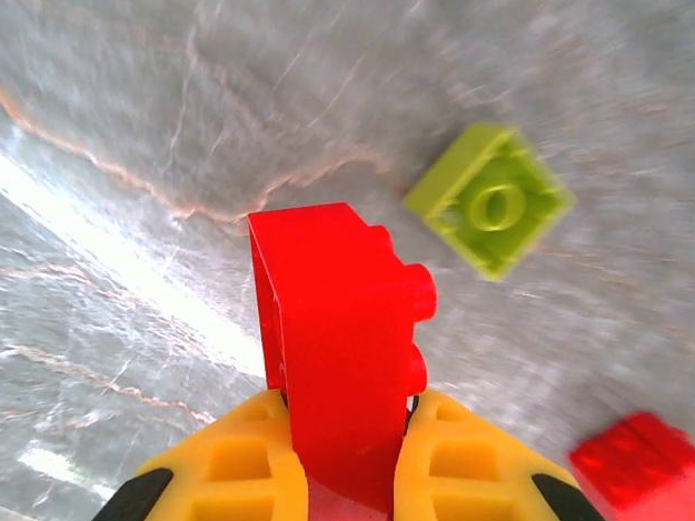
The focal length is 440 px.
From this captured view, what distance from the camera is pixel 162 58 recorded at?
10.8cm

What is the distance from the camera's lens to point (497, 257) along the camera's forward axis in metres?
0.129

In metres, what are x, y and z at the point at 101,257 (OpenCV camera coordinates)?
(-0.069, -0.001, 0.122)

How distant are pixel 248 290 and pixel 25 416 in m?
0.079

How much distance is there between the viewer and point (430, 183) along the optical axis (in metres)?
0.127

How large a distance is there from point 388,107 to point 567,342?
122 millimetres

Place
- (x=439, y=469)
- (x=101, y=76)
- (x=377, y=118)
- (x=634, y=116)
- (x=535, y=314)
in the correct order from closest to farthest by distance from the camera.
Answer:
(x=439, y=469)
(x=101, y=76)
(x=377, y=118)
(x=634, y=116)
(x=535, y=314)

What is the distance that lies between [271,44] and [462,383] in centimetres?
13.7

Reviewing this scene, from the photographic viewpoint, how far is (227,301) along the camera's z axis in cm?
13.6

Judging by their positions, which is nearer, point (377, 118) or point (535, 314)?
point (377, 118)

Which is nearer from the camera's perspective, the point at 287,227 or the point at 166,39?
the point at 287,227

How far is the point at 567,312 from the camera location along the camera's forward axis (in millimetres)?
172

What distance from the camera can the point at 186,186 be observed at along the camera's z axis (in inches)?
4.74

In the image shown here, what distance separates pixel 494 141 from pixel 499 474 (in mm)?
82

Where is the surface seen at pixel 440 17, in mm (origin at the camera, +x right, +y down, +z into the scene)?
(26, -67, 121)

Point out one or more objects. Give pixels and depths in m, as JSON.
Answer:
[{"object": "lime green brick", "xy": [492, 198], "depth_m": 0.125}]

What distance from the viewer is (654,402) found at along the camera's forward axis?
0.207m

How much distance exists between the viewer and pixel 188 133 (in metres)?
0.116
